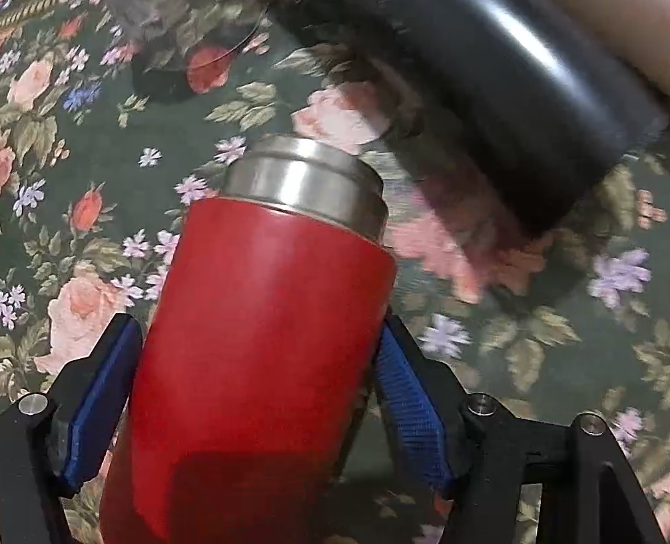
i need the depth for the surface at 305,44
No need to be exact.
That's 16 cm.
How far away does the surface at 545,363 sit from the point where this was shot? No need to be exact.
About 13 cm.
Tell me how far into the scene the surface at 127,413 sits, measured from the camera. No need to be exact.
Close to 9 cm.
Estimate depth: the surface at 552,123. No need to be exact.
Approximately 8 cm.
For the surface at 303,68 and the surface at 272,226, whose distance to the camera is larger?
The surface at 303,68.
Estimate how far from the lens the surface at 312,207 is. No need to be exact.
Its depth is about 9 cm.
